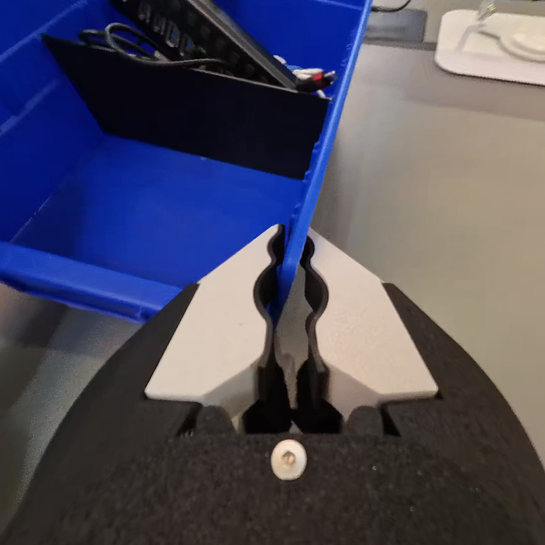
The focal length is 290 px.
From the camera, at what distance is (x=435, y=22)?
372 millimetres

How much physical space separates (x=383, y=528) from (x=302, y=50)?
0.337 metres

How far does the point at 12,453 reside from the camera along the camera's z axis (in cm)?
17.9

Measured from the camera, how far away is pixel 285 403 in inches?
6.86

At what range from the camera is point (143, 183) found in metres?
0.237

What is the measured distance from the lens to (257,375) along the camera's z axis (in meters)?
0.072

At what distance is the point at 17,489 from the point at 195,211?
0.606 ft

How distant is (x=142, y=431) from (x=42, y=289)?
12.4 cm

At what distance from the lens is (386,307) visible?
0.084 metres

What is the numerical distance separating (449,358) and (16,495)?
0.222m

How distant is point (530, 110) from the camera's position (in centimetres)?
27.4

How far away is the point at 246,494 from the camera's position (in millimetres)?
48

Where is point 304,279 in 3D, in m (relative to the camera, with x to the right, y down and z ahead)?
(0.024, 0.004, 0.211)

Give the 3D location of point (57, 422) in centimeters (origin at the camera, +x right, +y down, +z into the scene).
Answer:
(-12.2, 8.5, 18.4)

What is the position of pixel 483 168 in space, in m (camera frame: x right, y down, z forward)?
(0.190, -0.093, 0.244)

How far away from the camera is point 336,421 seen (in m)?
0.167

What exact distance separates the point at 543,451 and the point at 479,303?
0.084 metres

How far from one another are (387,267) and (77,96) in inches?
10.40
